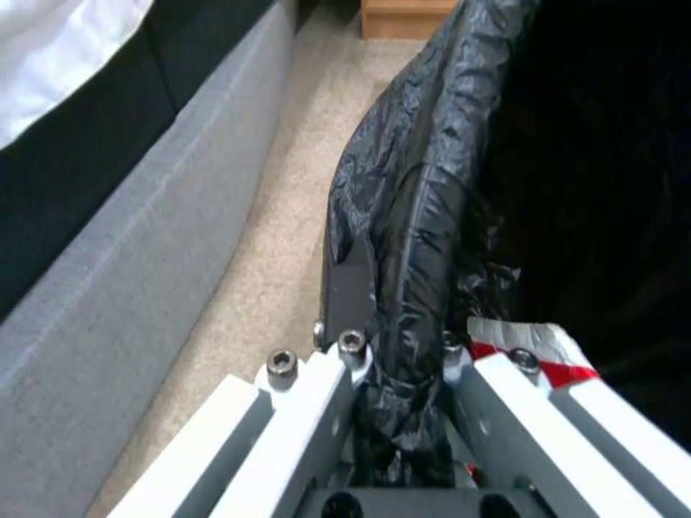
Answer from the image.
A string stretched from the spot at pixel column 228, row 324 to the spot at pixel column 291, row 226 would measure 16.9 centimetres.
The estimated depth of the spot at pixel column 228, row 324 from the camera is 50.1 centimetres.
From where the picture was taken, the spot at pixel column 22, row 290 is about 30.0 centimetres away.
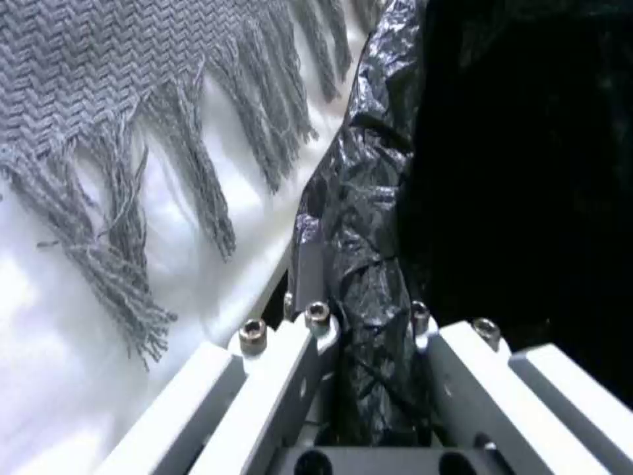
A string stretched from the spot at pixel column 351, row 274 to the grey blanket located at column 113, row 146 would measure 15.5 centimetres.
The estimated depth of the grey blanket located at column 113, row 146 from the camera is 18.1 centimetres.
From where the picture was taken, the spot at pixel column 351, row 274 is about 10.2 centimetres away.
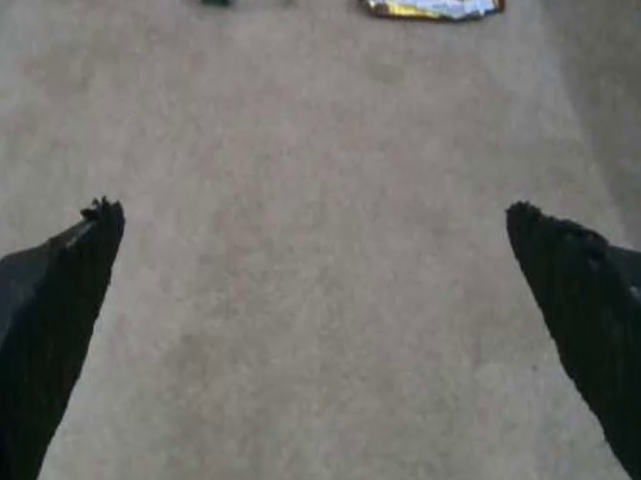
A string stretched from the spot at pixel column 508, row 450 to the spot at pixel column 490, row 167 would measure 22.4 centimetres.
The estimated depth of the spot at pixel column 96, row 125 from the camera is 53.8 centimetres.
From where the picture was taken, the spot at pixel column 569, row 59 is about 58.4 centimetres away.
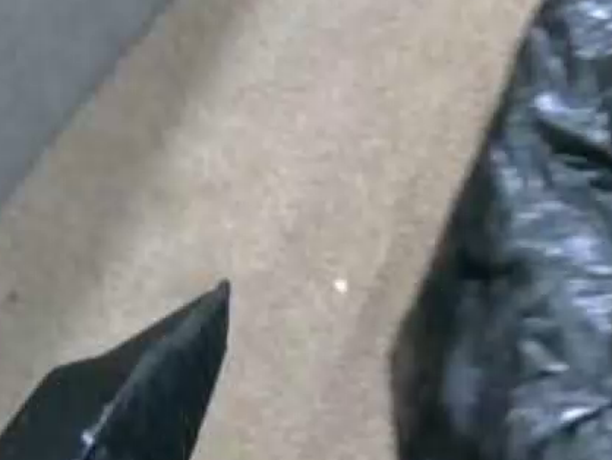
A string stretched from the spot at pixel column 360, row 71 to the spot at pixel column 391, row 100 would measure 2.8 centimetres.
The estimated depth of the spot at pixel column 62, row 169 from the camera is 46.1 centimetres.
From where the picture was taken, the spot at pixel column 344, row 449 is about 35.5 centimetres away.
